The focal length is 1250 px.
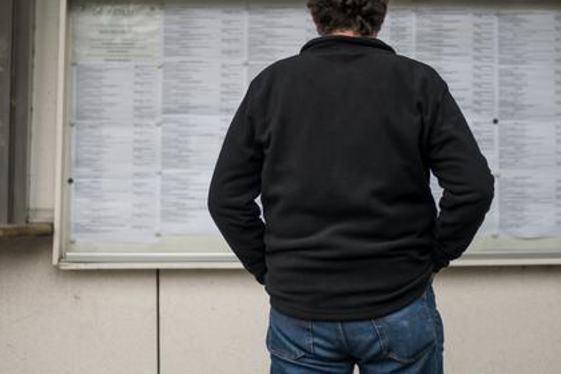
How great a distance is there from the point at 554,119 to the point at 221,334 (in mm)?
1758

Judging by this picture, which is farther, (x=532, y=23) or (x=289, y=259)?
(x=532, y=23)

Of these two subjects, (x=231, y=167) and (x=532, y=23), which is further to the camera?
(x=532, y=23)

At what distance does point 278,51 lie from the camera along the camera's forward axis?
5.48 metres

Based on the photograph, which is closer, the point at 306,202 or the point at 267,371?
the point at 306,202

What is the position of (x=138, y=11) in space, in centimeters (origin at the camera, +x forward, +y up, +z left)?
(548, 77, 62)

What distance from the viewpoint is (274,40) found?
18.0ft

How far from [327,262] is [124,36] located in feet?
8.12

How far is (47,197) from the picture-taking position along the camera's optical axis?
5.54 m

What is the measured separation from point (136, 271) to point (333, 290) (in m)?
2.38

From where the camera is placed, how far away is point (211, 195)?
354cm

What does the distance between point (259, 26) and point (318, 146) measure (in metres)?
2.26

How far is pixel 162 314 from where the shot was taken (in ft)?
18.2

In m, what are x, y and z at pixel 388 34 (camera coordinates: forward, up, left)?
(5.47, 0.67, -0.47)

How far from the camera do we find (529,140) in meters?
5.47

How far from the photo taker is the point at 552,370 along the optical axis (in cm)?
555

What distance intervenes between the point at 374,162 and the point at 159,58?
239 centimetres

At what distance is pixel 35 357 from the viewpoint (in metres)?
5.59

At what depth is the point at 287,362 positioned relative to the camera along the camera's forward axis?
3387mm

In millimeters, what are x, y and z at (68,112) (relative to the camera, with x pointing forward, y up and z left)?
(5470, 325, 927)

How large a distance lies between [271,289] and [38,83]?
2.47 meters
